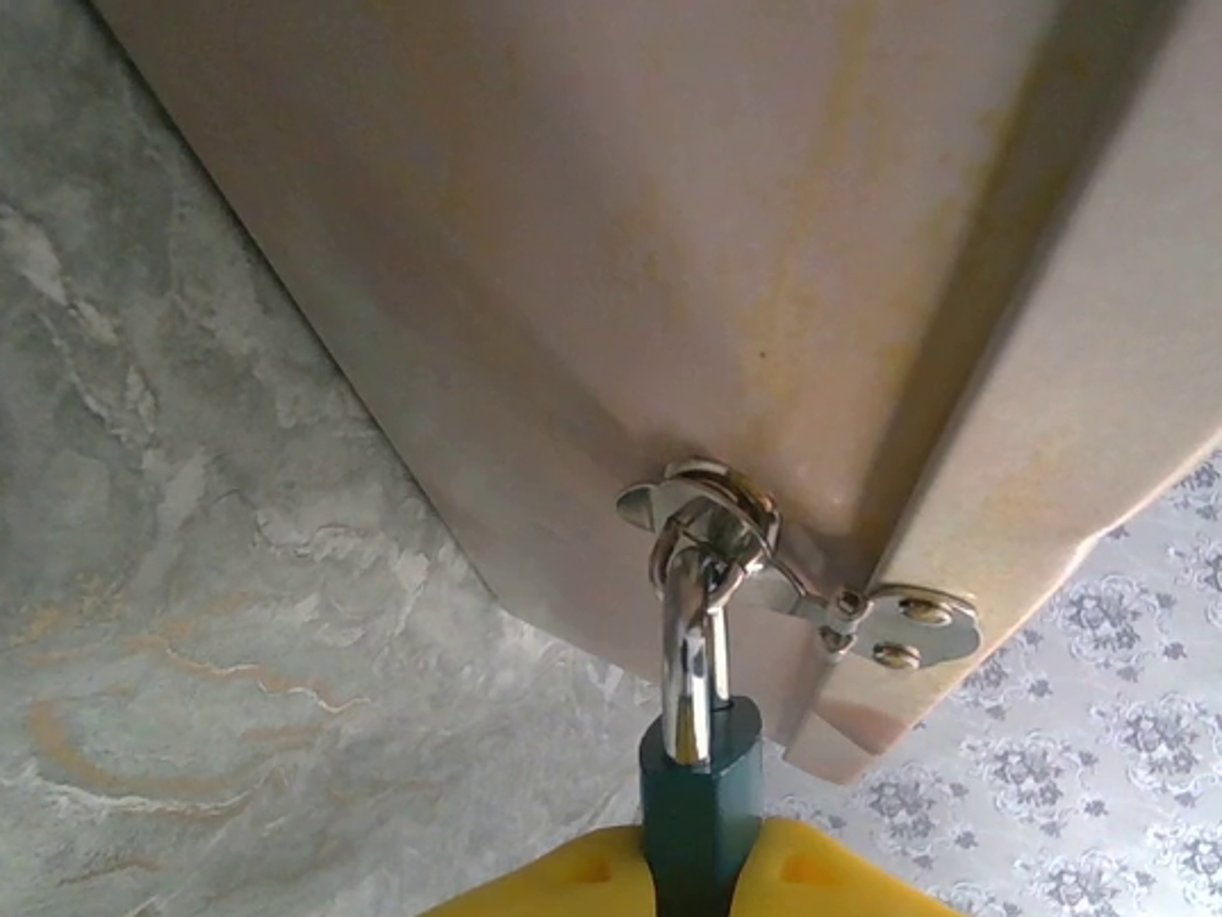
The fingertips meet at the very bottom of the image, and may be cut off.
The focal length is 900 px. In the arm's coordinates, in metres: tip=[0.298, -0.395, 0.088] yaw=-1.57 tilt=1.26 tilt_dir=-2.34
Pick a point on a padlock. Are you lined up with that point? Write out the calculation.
Padlock: at (702, 802)
Where the gripper would land if lowered vertically: (156, 620)
Offset right in the image ≈ 0.006 m
Offset up in the image ≈ 0.022 m, after correcting for the viewing angle (in raw pixels, the point is below the landing spot)
Image right, in the arm's axes = (cos(yaw), sin(yaw)) = (cos(-1.57), sin(-1.57)) = (0.001, -1.000)
Image up, in the arm's axes = (-sin(yaw), cos(yaw)) = (1.000, 0.001)
Move = offset right * image right + offset up * image up = 0.006 * (0.001, -1.000) + 0.022 * (1.000, 0.001) = (0.022, -0.006) m
Target = tip + move = (0.298, -0.395) + (0.022, -0.006) = (0.320, -0.401) m
Length of the move = sqrt(0.022^2 + (-0.006)^2) = 0.023 m
Lined up (within 0.02 m)? 0.023 >= 0.02, so no
